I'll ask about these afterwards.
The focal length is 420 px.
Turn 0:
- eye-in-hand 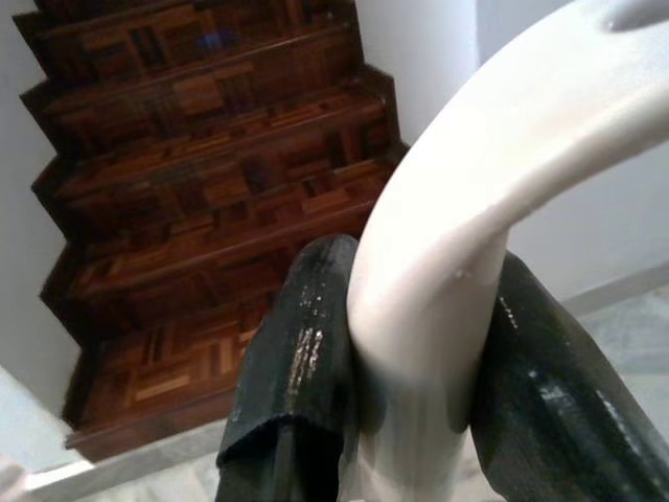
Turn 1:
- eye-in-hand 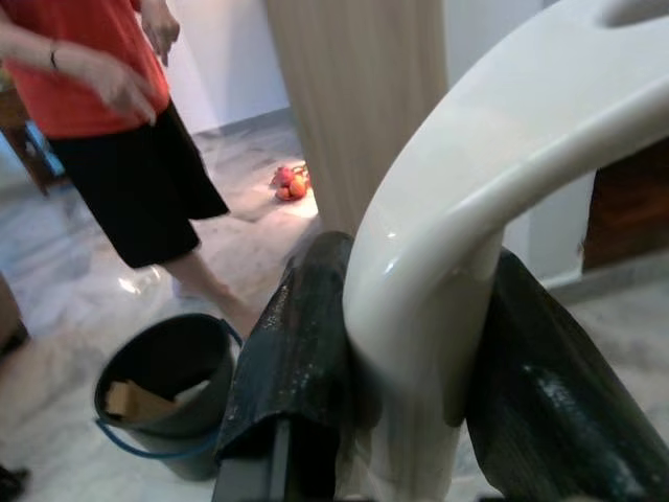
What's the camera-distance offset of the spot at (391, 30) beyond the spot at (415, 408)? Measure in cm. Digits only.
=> 94.6
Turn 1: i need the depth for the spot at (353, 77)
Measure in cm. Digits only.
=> 106.1
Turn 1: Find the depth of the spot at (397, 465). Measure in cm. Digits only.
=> 7.8
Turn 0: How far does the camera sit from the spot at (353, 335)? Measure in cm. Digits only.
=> 6.1
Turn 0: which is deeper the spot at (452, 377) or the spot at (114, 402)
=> spot at (114, 402)
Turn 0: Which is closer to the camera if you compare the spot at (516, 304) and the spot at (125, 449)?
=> spot at (516, 304)
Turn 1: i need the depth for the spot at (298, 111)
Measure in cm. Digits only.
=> 109.4
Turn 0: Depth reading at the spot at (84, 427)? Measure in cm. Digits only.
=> 85.0
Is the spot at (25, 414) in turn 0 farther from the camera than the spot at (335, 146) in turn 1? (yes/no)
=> no
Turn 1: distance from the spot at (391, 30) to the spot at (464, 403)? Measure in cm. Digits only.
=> 109.0
